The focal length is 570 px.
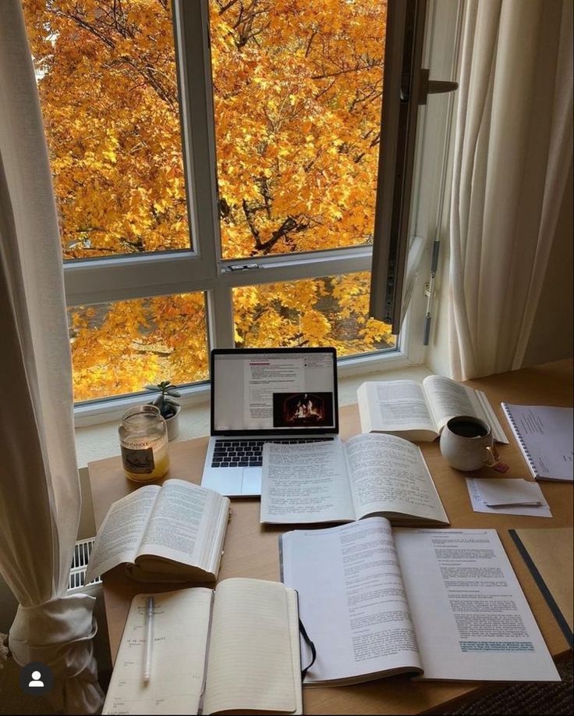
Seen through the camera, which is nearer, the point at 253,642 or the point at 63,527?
the point at 253,642

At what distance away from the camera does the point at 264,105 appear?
1.32m

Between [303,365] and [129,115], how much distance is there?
67 centimetres

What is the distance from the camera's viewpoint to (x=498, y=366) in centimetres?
134

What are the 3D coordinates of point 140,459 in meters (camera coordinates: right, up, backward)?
(-0.26, -0.18, -1.02)

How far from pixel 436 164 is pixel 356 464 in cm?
89

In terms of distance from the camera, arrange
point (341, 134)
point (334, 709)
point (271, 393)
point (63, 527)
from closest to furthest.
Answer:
1. point (334, 709)
2. point (63, 527)
3. point (271, 393)
4. point (341, 134)

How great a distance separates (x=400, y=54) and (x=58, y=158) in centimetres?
89

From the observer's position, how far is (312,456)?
1.09 metres

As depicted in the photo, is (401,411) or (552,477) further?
(401,411)

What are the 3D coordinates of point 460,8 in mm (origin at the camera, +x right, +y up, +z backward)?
(399, 802, -1301)

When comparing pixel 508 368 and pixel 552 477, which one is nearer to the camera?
pixel 552 477

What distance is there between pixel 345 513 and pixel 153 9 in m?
1.08

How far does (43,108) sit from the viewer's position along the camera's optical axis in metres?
1.18

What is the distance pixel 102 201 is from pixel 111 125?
17 centimetres

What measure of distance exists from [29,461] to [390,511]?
0.55 meters

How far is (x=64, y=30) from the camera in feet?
3.72

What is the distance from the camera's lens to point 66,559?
2.99 ft

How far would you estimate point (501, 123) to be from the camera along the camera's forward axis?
1.11m

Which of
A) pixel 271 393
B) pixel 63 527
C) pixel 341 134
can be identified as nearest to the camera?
pixel 63 527

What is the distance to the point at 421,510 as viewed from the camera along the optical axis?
36.4 inches

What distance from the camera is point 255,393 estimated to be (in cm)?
116

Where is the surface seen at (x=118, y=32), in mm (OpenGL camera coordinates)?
(-350, 675, -1174)
